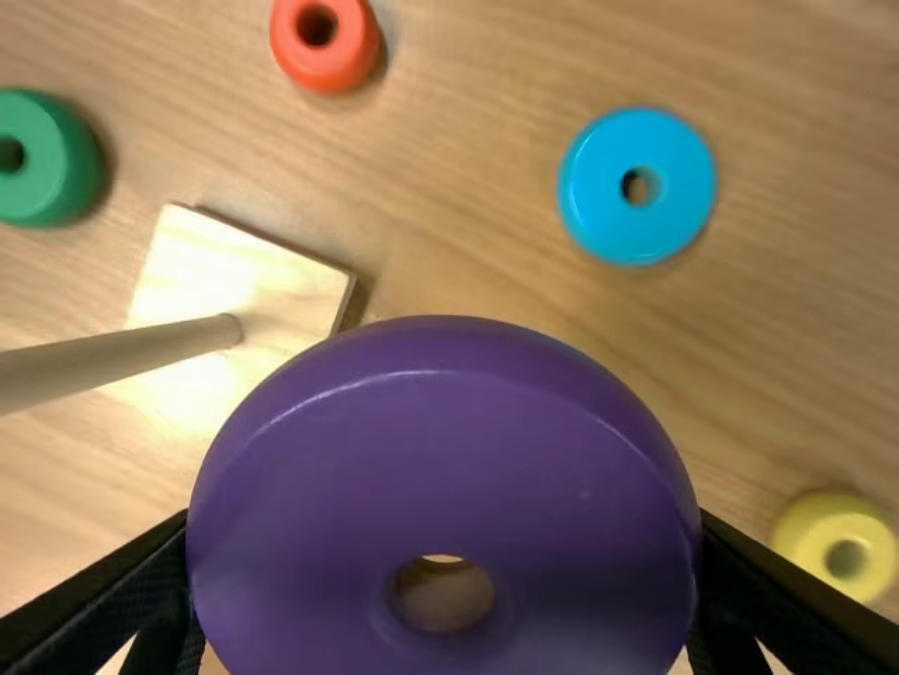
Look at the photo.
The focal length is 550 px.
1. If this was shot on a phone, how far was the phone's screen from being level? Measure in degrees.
8
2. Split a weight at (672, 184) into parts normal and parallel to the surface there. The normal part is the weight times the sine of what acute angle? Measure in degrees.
89
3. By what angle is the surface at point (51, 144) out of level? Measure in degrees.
2
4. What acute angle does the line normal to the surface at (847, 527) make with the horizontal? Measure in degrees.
89
